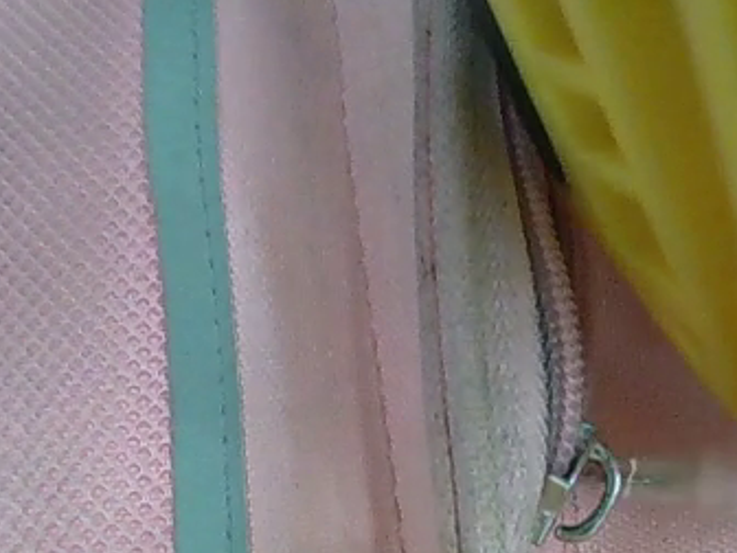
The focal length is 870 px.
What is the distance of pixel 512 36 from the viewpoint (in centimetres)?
8.5

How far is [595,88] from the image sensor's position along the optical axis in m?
0.08

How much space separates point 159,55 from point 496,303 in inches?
2.98

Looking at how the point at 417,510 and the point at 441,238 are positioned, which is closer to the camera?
the point at 441,238

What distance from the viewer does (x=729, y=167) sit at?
61mm

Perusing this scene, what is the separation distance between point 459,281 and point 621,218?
0.02m

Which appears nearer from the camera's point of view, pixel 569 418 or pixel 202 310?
pixel 569 418

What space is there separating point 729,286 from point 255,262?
6.5 centimetres

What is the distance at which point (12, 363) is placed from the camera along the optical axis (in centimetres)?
12.4

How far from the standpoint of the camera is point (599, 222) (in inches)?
3.67

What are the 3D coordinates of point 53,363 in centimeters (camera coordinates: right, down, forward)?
(-4.2, 1.2, 12.3)

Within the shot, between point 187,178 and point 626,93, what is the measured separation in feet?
0.24

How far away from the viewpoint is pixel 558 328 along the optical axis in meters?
0.09

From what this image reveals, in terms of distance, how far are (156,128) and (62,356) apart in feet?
0.12

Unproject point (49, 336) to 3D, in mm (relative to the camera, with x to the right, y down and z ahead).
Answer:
(-43, 8, 124)

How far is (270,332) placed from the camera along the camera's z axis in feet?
0.39

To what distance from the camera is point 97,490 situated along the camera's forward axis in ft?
0.38

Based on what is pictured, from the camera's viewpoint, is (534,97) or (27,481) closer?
(534,97)

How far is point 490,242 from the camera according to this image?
0.08 metres

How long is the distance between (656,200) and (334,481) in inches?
2.24

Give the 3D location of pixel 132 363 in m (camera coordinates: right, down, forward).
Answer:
(-0.031, 0.012, 0.121)
